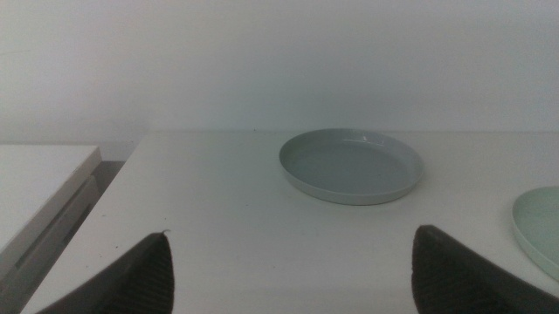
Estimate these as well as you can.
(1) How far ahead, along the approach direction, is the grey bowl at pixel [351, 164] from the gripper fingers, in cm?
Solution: 39.8
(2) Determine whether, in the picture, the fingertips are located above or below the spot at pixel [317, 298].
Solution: above
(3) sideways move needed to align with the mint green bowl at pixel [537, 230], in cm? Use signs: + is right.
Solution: 26.4
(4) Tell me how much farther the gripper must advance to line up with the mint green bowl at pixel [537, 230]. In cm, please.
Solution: 25.7
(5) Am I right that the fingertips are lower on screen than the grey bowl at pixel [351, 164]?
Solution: yes
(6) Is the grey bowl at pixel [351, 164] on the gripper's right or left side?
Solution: right
